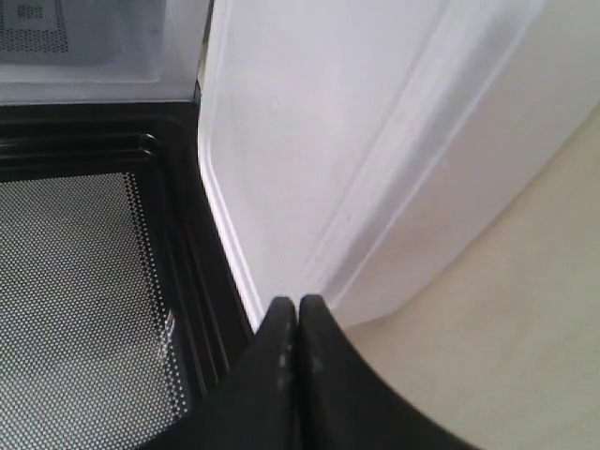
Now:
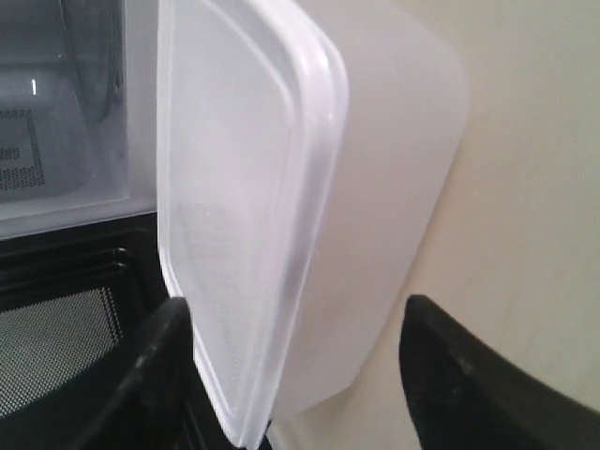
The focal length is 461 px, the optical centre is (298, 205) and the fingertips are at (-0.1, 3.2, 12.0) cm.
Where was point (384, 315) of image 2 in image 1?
[456, 252]
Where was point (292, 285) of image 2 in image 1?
[396, 196]
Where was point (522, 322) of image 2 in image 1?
out of view
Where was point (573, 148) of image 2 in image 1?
out of view
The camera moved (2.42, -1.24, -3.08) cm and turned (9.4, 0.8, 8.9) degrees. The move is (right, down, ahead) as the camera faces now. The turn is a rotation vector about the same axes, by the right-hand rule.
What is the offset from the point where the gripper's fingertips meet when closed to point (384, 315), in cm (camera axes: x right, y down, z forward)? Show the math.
Match in image 1: (456, 252)
Lens distortion: small
Without the rotation = (456, 252) rotated by (-9.4, -0.8, -8.9) degrees = (464, 304)
Shift in x = 464 - 384 = 80 px
Pixels from centre = 464 - 298 = 166 px
Depth = (focal length * move right - pixels from centre * move ahead) / shift = (461 * 2.42 - 166 * (-3.08)) / 80 = (1115.62 - (-511.28)) / 80 = 1626.9 / 80 = 20.3 cm
Right of the camera = (x - centre x) * depth / focal length = (384 - 298) * 20.3 / 461 = 3.8 cm
Down from the camera = (y - centre y) * depth / focal length = (315 - 205) * 20.3 / 461 = 4.8 cm
Offset = (right, down, depth) - fingertips = (3.8, 4.8, 20.3) - (-0.1, 3.2, 12.0) = (3.9, 1.6, 8.3) cm
Is that point where the fingertips would close? no
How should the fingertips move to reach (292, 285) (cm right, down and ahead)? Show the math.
Match in image 1: (396, 196)
Lens distortion: small
Without the rotation = (396, 196) rotated by (-9.4, -0.8, -8.9) degrees = (393, 257)
Shift in x = 393 - 292 = 101 px
Pixels from centre = 393 - 298 = 95 px
Depth = (focal length * move right - pixels from centre * move ahead) / shift = (461 * 2.42 - 95 * (-3.08)) / 101 = (1115.62 - (-292.6)) / 101 = 1408.22 / 101 = 13.9 cm
Right of the camera = (x - centre x) * depth / focal length = (292 - 298) * 13.9 / 461 = -0.2 cm
Down from the camera = (y - centre y) * depth / focal length = (285 - 205) * 13.9 / 461 = 2.4 cm
Offset = (right, down, depth) - fingertips = (-0.2, 2.4, 13.9) - (-0.1, 3.2, 12.0) = (-0.1, -0.8, 1.9) cm
Is that point where the fingertips would close? no
